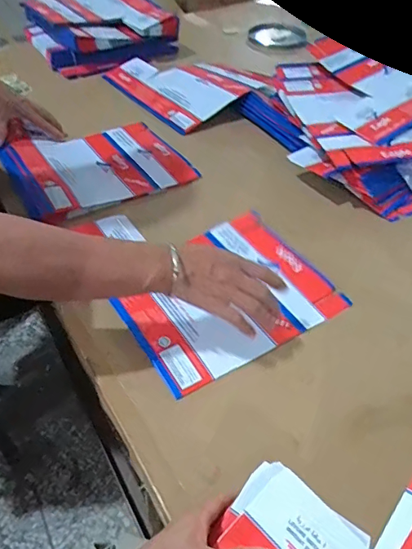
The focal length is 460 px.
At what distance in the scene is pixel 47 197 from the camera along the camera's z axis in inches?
30.59

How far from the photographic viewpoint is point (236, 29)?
141.2 cm

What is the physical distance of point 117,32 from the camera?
1.20 metres

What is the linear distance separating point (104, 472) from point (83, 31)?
1.11 metres

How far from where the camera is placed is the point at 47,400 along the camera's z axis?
1.31 meters

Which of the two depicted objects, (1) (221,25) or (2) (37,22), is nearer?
(2) (37,22)

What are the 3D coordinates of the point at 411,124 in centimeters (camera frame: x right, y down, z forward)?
(36.5, -26.5, 85.5)

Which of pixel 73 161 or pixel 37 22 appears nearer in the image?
pixel 73 161

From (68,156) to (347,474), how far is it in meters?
0.73

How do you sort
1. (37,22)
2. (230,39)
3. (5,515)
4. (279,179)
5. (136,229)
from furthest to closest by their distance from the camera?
(230,39) → (37,22) → (5,515) → (279,179) → (136,229)

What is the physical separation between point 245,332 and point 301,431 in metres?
0.13

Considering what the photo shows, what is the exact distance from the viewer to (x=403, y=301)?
679 millimetres

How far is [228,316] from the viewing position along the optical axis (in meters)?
0.54

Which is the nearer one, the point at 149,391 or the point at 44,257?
the point at 44,257

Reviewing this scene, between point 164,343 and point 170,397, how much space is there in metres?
0.07

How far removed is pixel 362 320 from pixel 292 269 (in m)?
0.13

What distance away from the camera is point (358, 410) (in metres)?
0.56

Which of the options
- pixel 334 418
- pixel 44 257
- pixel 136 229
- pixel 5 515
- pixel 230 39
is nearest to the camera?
pixel 44 257

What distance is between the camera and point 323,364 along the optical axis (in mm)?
596

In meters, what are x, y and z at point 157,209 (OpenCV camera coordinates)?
(-0.087, -0.115, 0.829)

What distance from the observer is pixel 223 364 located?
58.3cm

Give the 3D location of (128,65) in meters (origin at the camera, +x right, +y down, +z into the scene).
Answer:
(-0.196, -0.524, 1.189)

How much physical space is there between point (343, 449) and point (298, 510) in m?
0.15
